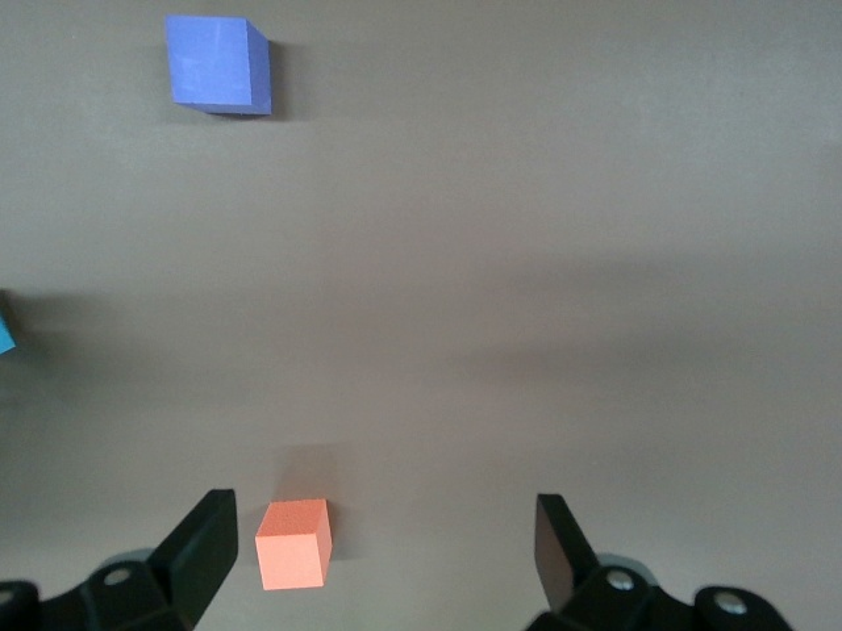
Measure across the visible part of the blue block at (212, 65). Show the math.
Actual size ≈ 7.6 cm
Opposite edges: (170, 65), (269, 65)
Apparent size = 269 - 170 = 99 px
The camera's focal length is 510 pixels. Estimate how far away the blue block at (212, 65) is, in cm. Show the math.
Distance = focal length × actual size / apparent size = 510 × 7.6 / 99 = 39.2 cm
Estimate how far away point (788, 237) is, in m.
0.492
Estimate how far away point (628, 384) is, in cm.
52.7
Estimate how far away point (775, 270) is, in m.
0.500
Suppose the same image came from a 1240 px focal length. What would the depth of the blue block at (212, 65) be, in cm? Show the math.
Distance = focal length × actual size / apparent size = 1240 × 7.6 / 99 = 95.2 cm
